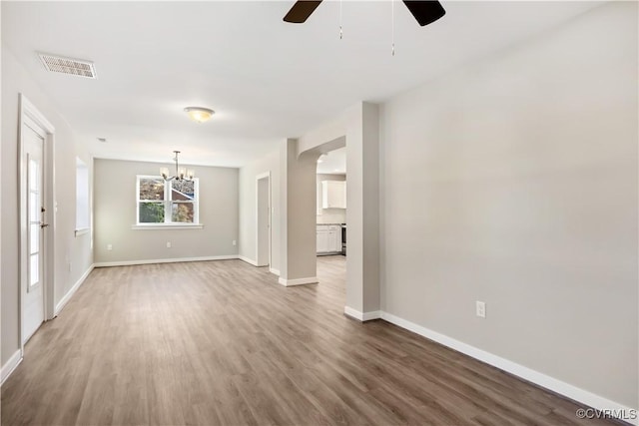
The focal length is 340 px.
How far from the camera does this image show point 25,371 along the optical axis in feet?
8.14

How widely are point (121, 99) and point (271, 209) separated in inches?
143

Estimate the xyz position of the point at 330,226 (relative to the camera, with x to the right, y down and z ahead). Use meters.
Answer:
(0.33, 0.40, 9.62)

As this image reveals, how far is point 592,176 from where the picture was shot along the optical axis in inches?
80.8

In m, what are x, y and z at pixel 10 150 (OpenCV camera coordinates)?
(-2.30, -0.47, 2.52)

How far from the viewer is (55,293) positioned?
383cm

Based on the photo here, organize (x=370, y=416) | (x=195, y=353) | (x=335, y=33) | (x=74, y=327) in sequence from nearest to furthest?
(x=370, y=416) < (x=335, y=33) < (x=195, y=353) < (x=74, y=327)

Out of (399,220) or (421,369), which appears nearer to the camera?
(421,369)

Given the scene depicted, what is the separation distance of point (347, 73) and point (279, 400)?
8.47 feet

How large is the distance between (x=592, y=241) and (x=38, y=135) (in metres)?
4.76

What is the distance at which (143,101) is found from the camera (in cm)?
359

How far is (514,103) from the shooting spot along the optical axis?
2461 millimetres

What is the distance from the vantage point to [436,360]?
2.68 meters

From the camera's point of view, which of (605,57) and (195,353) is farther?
(195,353)

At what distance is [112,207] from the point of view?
743cm

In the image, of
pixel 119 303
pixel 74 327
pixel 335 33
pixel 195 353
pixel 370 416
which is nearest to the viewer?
pixel 370 416

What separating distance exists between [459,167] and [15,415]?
3.46m

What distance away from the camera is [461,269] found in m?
2.87

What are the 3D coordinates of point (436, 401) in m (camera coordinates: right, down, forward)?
(0.73, 1.17, 2.09)

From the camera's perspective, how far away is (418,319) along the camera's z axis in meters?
3.28

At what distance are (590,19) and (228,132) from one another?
4219mm

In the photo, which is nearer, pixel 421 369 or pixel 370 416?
pixel 370 416

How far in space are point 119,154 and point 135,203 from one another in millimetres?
1296
